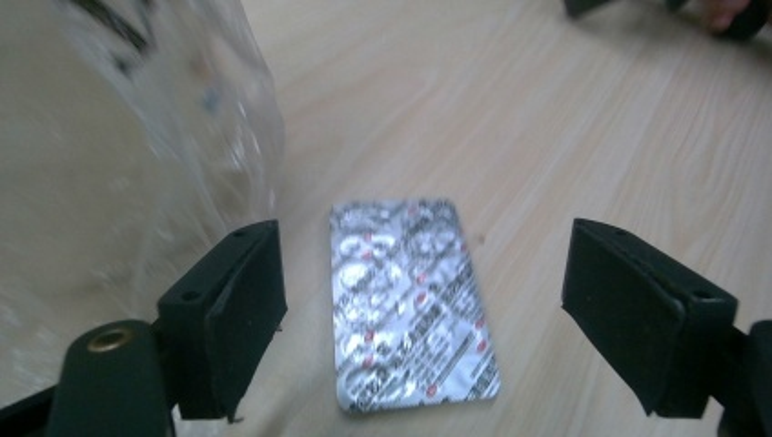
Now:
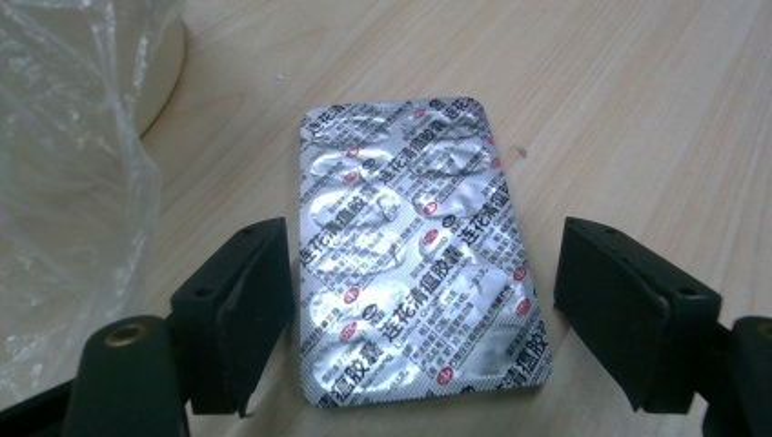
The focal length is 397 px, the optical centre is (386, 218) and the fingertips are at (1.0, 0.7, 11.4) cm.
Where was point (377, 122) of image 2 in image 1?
[384, 218]
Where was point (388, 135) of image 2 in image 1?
[391, 226]
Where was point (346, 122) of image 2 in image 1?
[362, 217]
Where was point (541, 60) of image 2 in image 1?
[495, 173]
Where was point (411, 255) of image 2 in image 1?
[408, 311]
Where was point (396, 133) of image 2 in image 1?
[396, 225]
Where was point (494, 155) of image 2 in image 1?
[462, 242]
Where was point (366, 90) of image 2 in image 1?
[374, 189]
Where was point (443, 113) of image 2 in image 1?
[428, 210]
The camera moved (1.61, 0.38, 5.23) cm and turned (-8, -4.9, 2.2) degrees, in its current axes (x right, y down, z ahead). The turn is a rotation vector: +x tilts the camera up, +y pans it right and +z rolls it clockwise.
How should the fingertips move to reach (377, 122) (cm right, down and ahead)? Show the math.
In image 1: (384, 218)
Lens distortion: small
With the camera's turn undone = (384, 218) rotated by (8, 4.9, -2.2) degrees = (417, 162)
Disparity in x = 417 - 377 = 40 px
Pixels from centre = 417 - 386 = 31 px
Depth = (focal length * move right - pixels from centre * move ahead) / disparity = (397 * 1.61 - 31 * 5.23) / 40 = (639.17 - 162.13) / 40 = 477.04 / 40 = 11.9 cm
Right of the camera = (x - centre x) * depth / focal length = (377 - 386) * 11.9 / 397 = -0.3 cm
Down from the camera = (y - centre y) * depth / focal length = (122 - 218) * 11.9 / 397 = -2.9 cm
Offset = (right, down, depth) - fingertips = (-0.3, -2.9, 11.9) - (1.0, 0.7, 11.4) = (-1.3, -3.6, 0.5) cm
Between the fingers? no
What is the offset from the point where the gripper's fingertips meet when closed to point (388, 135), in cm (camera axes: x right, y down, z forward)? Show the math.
In image 1: (391, 226)
Lens distortion: small
With the camera's turn undone = (391, 226) rotated by (8, 4.9, -2.2) degrees = (425, 169)
Disparity in x = 425 - 388 = 37 px
Pixels from centre = 425 - 386 = 39 px
Depth = (focal length * move right - pixels from centre * move ahead) / disparity = (397 * 1.61 - 39 * 5.23) / 37 = (639.17 - 203.97) / 37 = 435.2 / 37 = 11.8 cm
Right of the camera = (x - centre x) * depth / focal length = (388 - 386) * 11.8 / 397 = 0.1 cm
Down from the camera = (y - centre y) * depth / focal length = (135 - 218) * 11.8 / 397 = -2.5 cm
Offset = (right, down, depth) - fingertips = (0.1, -2.5, 11.8) - (1.0, 0.7, 11.4) = (-0.9, -3.2, 0.4) cm
Between the fingers? no
